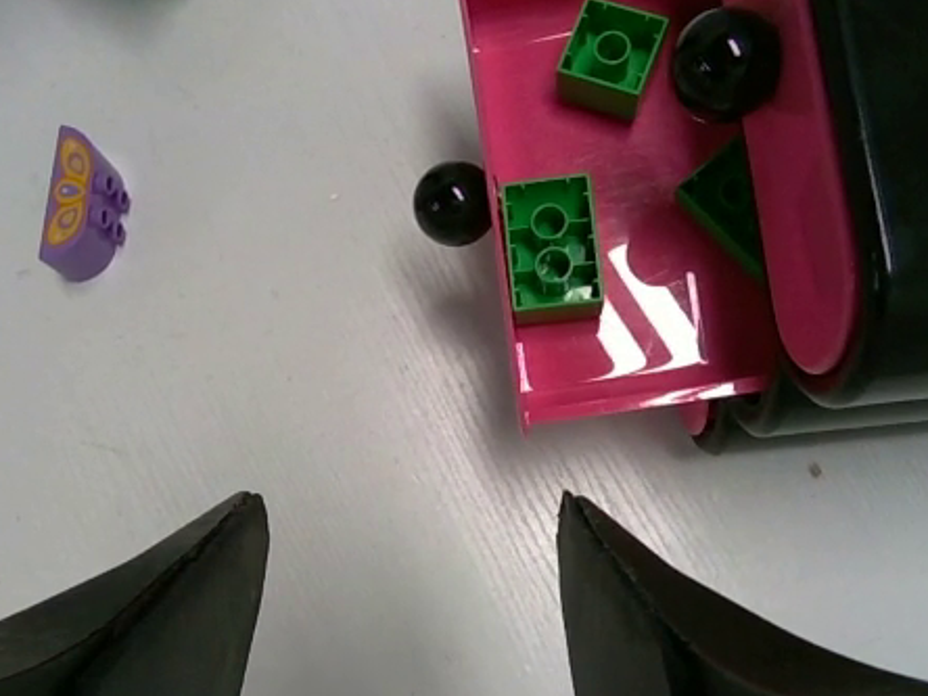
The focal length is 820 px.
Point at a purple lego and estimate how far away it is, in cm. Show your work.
Location: (90, 201)
Edges: (76, 281), (96, 151)
Span in pixels = √((96 − 76)² + (281 − 151)²) = 132 px
Physical span ≈ 6.0 cm
Distance = focal length × physical span ÷ span in pixels = 820 × 6.0 ÷ 132 = 37.3 cm
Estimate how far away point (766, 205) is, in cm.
23.6
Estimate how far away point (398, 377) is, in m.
0.373
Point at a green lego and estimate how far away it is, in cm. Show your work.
Location: (615, 44)
Edges: (566, 43), (651, 72)
Span in pixels = √((651 − 566)² + (72 − 43)²) = 90 px
Physical span ≈ 3.3 cm
Distance = focal length × physical span ÷ span in pixels = 820 × 3.3 ÷ 90 = 30.1 cm
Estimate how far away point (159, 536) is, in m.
0.366
